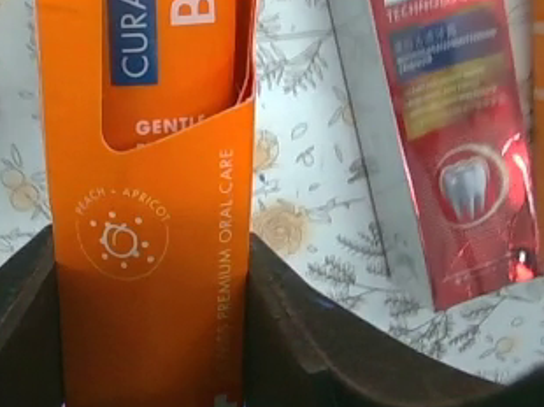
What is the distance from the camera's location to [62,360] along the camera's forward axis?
119mm

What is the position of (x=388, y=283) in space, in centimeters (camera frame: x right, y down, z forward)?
(5.5, 3.8, 35.0)

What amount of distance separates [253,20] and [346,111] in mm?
213

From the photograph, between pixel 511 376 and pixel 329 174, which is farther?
pixel 511 376

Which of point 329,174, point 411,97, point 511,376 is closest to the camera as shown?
point 411,97

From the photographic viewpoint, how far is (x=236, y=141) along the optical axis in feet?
0.363

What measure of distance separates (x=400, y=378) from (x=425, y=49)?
0.737ft

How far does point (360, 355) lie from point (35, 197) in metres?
0.235

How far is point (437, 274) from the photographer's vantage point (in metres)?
0.306

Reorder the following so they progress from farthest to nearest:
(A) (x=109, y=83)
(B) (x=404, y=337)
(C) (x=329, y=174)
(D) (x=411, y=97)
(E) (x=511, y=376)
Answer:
(E) (x=511, y=376), (B) (x=404, y=337), (C) (x=329, y=174), (D) (x=411, y=97), (A) (x=109, y=83)

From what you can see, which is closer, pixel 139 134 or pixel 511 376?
pixel 139 134

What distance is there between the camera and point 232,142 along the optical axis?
110 mm

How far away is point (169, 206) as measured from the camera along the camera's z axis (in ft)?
0.359

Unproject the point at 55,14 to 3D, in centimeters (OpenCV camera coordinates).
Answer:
(-3.1, -2.7, 9.3)

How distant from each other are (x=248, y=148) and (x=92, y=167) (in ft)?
0.084

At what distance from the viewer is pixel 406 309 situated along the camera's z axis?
356 millimetres

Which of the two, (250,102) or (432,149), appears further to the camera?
(432,149)

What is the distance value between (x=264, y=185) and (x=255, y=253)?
191 mm

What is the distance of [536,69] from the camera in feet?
1.083

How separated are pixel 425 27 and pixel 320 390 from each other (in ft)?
0.766

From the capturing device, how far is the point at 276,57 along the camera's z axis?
0.999 feet

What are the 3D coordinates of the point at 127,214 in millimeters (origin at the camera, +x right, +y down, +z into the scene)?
(-23, 2, 108)

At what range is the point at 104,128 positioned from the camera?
0.340ft
